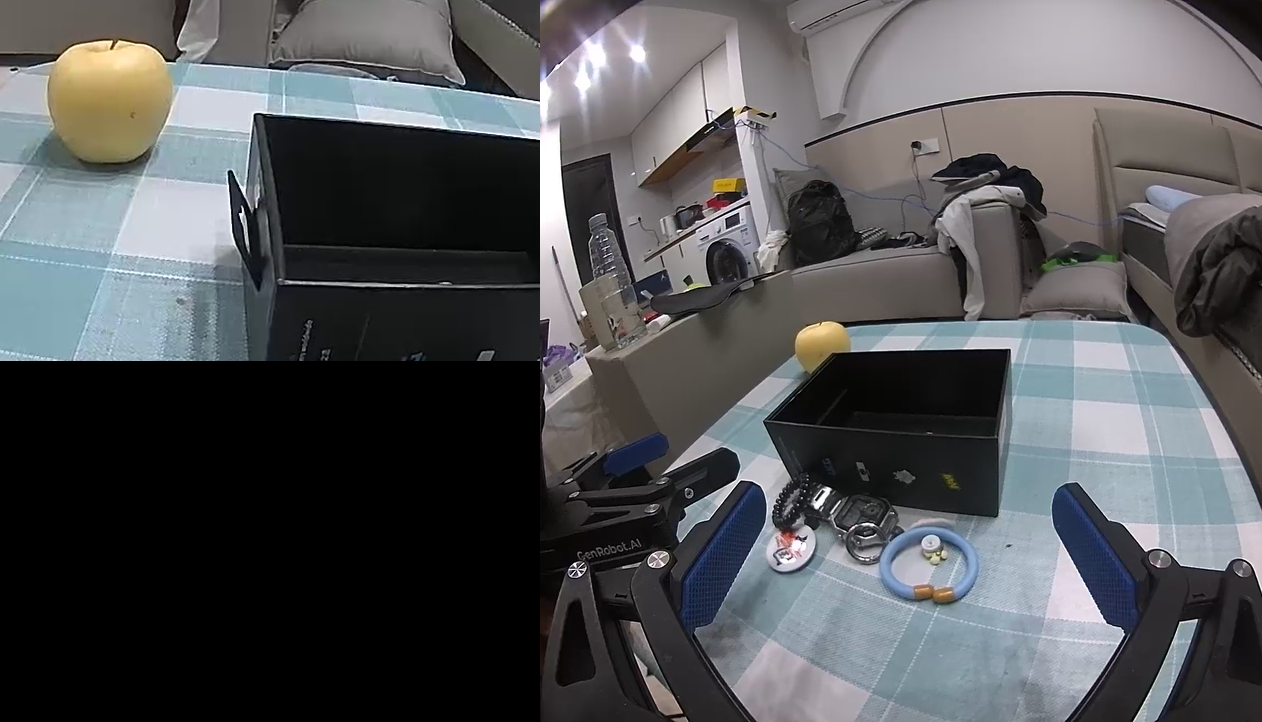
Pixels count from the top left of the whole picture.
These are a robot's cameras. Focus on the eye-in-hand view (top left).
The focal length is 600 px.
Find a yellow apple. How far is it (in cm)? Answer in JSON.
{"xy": [108, 100], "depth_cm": 31.8}
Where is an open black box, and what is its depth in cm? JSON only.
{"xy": [467, 268], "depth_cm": 30.6}
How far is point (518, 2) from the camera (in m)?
1.293
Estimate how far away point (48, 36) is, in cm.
133.0
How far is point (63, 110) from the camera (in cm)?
32.0
